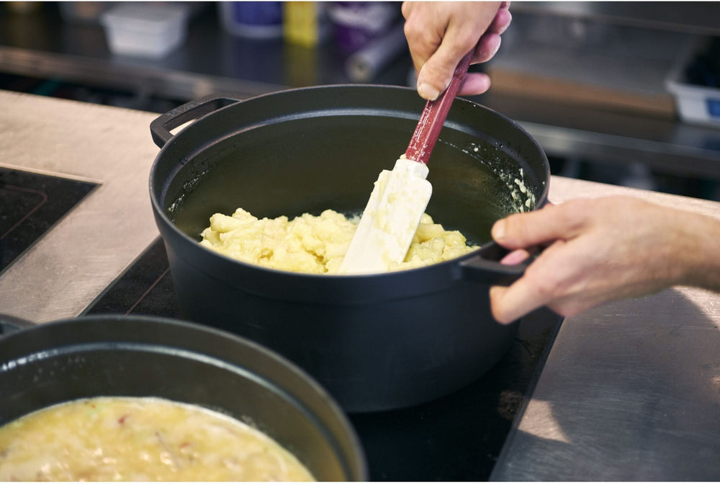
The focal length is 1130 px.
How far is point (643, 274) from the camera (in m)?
0.777
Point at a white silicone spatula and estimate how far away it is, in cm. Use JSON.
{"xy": [402, 192], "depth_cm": 89.9}
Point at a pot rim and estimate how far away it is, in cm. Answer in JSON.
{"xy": [336, 277], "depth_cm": 74.2}
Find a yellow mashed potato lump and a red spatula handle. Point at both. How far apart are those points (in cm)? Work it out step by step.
Yellow mashed potato lump: at (317, 241), depth ≈ 93.9 cm
Red spatula handle: at (435, 117), depth ≈ 90.8 cm
Difference across the image ≈ 13.9 cm
Depth difference = 93.9 - 90.8 = 3.1 cm
Straight-line distance = √(difference across the image² + depth difference²) = √(13.9² + 3.1²) = 14.2 cm
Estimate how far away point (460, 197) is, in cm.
100.7
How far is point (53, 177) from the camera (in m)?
1.096
